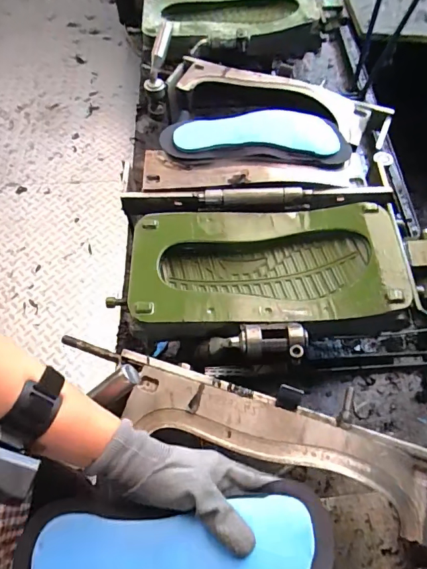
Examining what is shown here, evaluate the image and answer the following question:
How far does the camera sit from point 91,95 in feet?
6.40

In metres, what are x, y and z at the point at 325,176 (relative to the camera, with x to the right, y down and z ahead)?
(0.164, -0.158, 0.613)

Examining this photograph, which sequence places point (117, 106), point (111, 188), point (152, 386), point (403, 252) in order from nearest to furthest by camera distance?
1. point (152, 386)
2. point (403, 252)
3. point (111, 188)
4. point (117, 106)

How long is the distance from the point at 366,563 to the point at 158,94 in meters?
0.80

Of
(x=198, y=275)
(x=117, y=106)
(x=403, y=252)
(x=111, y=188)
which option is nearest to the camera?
(x=403, y=252)

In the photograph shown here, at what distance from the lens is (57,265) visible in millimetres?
1541

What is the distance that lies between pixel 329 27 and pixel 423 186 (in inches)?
34.06

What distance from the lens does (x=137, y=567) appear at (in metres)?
0.36

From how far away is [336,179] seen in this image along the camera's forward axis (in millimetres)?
618

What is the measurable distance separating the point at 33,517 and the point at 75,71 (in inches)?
83.71

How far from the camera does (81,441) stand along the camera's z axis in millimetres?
366

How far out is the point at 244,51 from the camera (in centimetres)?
79.0

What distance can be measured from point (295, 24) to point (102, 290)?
3.376 feet

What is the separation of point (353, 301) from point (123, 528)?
0.35 m

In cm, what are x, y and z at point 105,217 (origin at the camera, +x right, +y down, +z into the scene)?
(-41.7, -25.9, 161.4)

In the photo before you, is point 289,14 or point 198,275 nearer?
point 198,275

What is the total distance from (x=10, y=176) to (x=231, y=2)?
4.160 ft

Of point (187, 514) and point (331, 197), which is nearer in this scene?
point (187, 514)

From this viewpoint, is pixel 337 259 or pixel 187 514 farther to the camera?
pixel 337 259

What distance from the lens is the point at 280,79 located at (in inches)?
28.15

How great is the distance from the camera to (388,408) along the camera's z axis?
61.5 cm

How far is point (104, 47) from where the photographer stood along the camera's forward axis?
7.013 feet

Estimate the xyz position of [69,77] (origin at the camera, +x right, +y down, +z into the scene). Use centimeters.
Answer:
(-69.2, -99.1, 201.2)
